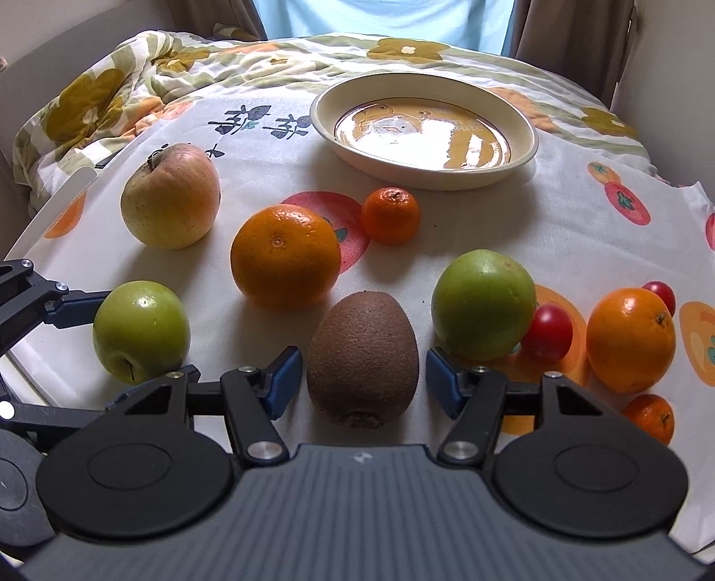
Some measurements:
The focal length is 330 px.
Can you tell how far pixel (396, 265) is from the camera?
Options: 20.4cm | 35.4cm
20.4cm
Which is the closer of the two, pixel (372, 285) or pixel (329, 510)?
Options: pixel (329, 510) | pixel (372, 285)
pixel (329, 510)
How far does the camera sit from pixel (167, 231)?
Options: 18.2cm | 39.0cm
18.2cm
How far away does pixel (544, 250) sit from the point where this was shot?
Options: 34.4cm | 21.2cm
21.2cm
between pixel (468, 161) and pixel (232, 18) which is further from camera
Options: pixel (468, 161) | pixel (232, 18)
pixel (232, 18)
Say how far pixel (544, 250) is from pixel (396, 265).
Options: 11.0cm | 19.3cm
11.0cm
